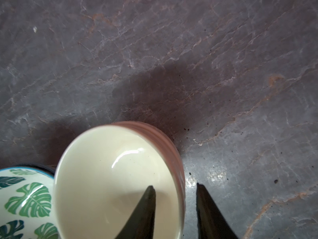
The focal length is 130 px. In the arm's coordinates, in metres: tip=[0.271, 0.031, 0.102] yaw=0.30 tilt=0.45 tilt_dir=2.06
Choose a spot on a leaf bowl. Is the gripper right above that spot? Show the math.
Leaf bowl: pixel (16, 199)
Where the gripper would land: (180, 154)
Offset right in the picture ~ -0.208 m
Offset up in the picture ~ -0.050 m
Picture right, in the arm's axes = (cos(yaw), sin(yaw)) = (cos(0.30), sin(0.30)) = (0.955, 0.296)
Picture up, in the arm's axes = (-sin(yaw), cos(yaw)) = (-0.296, 0.955)
Move = offset right * picture right + offset up * picture up = -0.208 * (0.955, 0.296) + (-0.050) * (-0.296, 0.955) = (-0.184, -0.109) m
Target = tip + move = (0.271, 0.031) + (-0.184, -0.109) = (0.087, -0.078) m
Length of the move = sqrt((-0.184)**2 + (-0.109)**2) = 0.214 m
Lined up (within 0.02 m)? 0.214 >= 0.02, so no
